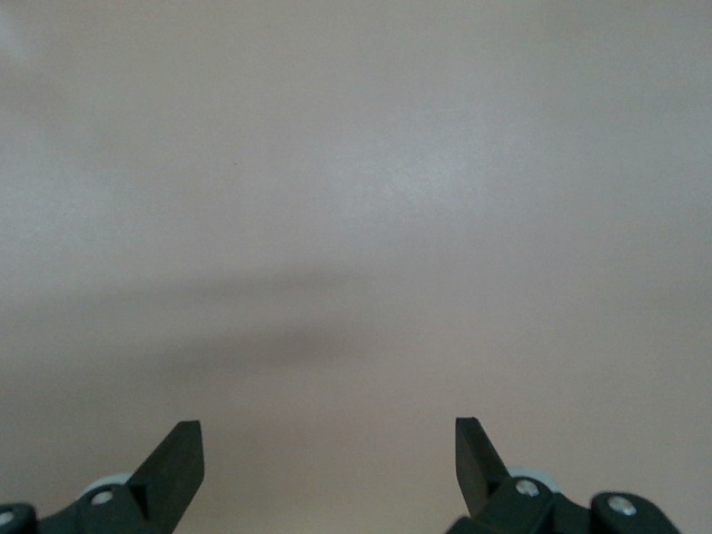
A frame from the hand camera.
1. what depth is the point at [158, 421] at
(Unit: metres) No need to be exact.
The camera is 0.64 m from the point at [158, 421].
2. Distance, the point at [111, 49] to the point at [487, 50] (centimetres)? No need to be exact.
51 cm
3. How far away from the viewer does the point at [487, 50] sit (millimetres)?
The point at [487, 50] sits about 582 mm away.
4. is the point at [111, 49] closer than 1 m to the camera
Yes
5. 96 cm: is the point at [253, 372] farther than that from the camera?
No
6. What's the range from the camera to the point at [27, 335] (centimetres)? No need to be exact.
About 62 cm from the camera.
